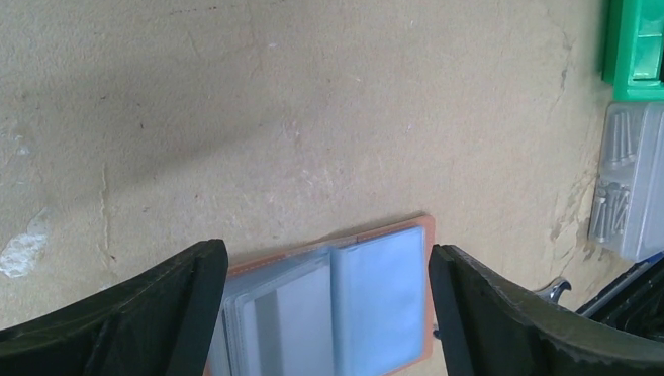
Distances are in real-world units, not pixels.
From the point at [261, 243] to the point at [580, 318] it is 0.164 m.
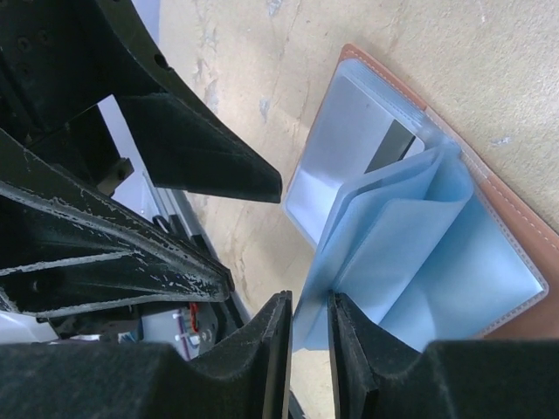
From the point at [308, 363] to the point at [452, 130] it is 0.193 m.
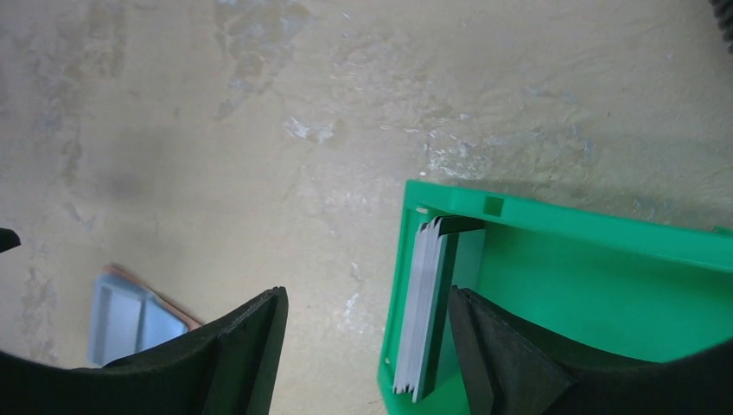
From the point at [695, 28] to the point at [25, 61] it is 0.665 m.
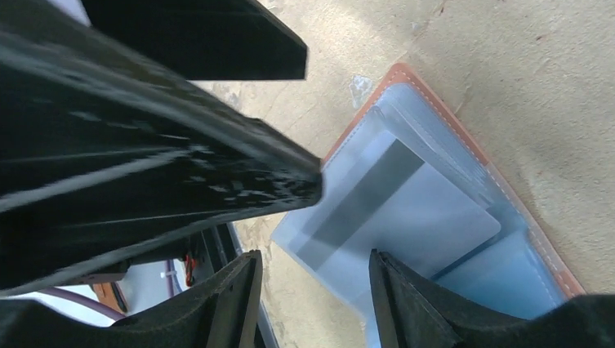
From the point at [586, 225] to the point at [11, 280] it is 0.154 m.
